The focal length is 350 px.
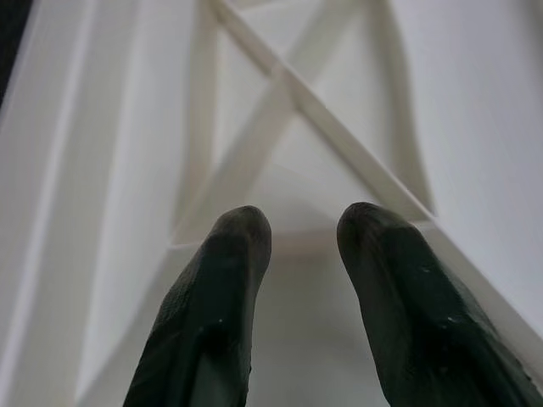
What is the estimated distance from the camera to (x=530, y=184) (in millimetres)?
109

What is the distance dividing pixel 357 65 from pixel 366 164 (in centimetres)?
5.0

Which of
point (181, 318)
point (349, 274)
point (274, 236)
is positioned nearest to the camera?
point (181, 318)

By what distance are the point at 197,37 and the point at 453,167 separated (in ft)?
0.49

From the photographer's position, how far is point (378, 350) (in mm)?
72

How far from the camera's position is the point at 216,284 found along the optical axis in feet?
0.21

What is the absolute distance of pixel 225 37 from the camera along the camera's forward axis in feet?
0.60

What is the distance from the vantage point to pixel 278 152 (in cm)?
14.4

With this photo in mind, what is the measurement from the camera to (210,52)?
0.596ft

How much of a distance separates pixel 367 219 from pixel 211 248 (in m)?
0.04

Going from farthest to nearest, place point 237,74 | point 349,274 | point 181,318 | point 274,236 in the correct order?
point 237,74 → point 274,236 → point 349,274 → point 181,318

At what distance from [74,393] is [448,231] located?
143mm

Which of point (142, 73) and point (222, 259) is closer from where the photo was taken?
point (222, 259)

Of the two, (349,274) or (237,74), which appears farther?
(237,74)

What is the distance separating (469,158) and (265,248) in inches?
3.05

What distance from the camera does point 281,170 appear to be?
0.14m

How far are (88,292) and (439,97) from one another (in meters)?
0.16

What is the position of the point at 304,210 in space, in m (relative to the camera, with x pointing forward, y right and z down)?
(0.128, 0.011, 0.003)

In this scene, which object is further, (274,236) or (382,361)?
(274,236)

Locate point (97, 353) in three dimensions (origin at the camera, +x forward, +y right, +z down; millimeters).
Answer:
(129, -67, 57)

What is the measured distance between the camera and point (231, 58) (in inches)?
6.90

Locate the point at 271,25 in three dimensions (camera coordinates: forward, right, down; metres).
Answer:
(0.175, -0.002, -0.091)

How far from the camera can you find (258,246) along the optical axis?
82mm
